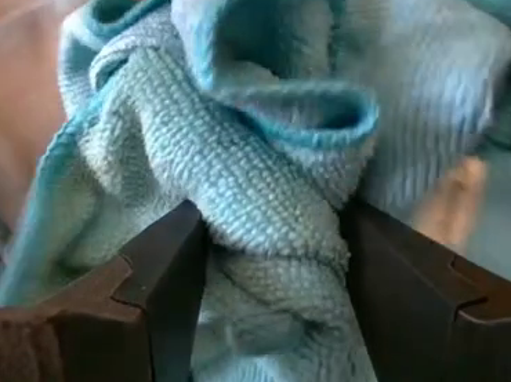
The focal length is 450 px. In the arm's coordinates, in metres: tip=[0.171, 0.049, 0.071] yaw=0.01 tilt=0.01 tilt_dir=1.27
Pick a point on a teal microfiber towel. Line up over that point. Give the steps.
Teal microfiber towel: at (268, 167)
Spot straight below the gripper: (279, 221)
Error right in the picture ≈ -0.004 m
Error up in the picture ≈ 0.019 m
Picture right, in the arm's axes = (cos(yaw), sin(yaw)) = (cos(0.01), sin(0.01)) = (1.000, 0.010)
Picture up, in the arm's axes = (-sin(yaw), cos(yaw)) = (-0.010, 1.000)
Move = error right · picture right + error up · picture up = -0.004 · (1.000, 0.010) + 0.019 · (-0.010, 1.000) = (-0.004, 0.019) m
Target = tip + move = (0.171, 0.049) + (-0.004, 0.019) = (0.167, 0.068) m
Distance to move = √((-0.004)² + 0.019²) = 0.019 m
Already lined up (within 0.02 m)? 0.019 < 0.02, so yes
